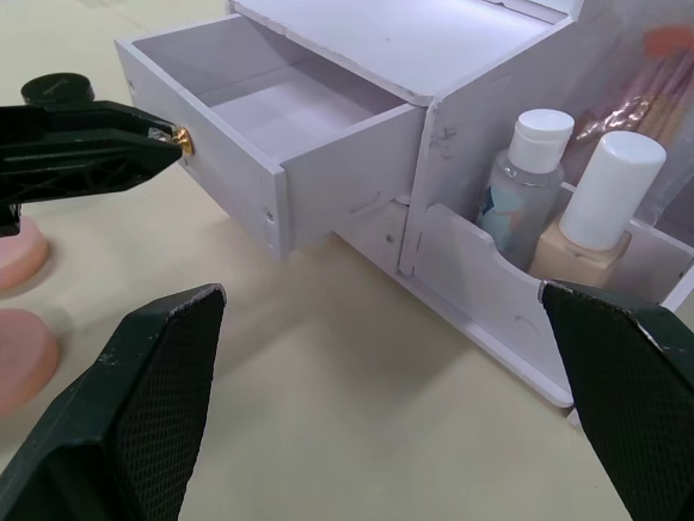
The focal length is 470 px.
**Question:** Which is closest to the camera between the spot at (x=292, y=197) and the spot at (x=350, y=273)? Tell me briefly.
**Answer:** The spot at (x=292, y=197) sits closer.

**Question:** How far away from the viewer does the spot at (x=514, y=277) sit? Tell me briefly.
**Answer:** Around 21.8 cm.

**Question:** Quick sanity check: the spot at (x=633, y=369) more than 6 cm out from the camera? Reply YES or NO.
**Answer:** YES

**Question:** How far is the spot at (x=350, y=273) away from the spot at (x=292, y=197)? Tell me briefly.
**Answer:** The distance is about 11.9 cm.

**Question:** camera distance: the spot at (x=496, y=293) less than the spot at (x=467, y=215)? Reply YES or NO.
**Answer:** YES

